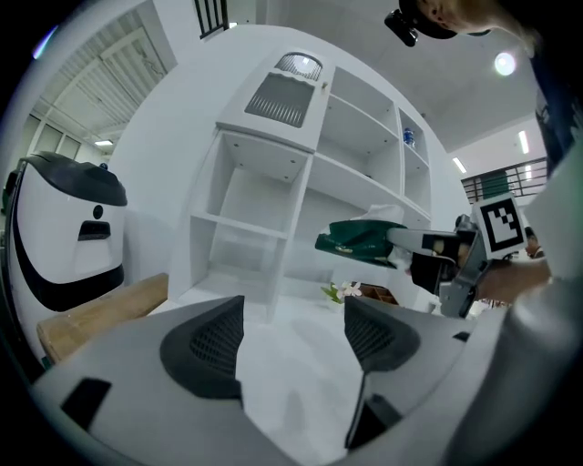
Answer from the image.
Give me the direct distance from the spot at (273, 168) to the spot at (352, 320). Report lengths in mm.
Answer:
504 millimeters
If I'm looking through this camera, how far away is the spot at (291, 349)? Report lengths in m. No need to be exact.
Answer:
0.25 meters
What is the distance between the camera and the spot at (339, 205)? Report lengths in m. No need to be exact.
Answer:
0.68 meters
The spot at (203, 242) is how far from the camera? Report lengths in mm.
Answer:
409 millimeters
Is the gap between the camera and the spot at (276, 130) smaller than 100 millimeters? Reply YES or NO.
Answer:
NO
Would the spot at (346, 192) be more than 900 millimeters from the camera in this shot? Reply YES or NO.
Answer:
NO
